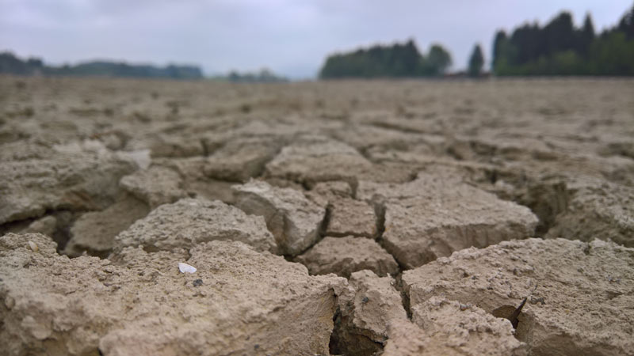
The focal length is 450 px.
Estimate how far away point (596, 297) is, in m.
0.298
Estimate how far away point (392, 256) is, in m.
0.321
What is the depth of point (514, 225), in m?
0.327
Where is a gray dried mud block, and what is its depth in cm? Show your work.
Pixel: (445, 218)
Edges: (385, 217), (536, 220)
Span in the image = √((536 - 385)² + (220 - 217)²) = 151 px
Actual span ≈ 11.0 cm
Depth = focal length × actual span / span in the image = 450 × 11.0 / 151 = 32.8 cm
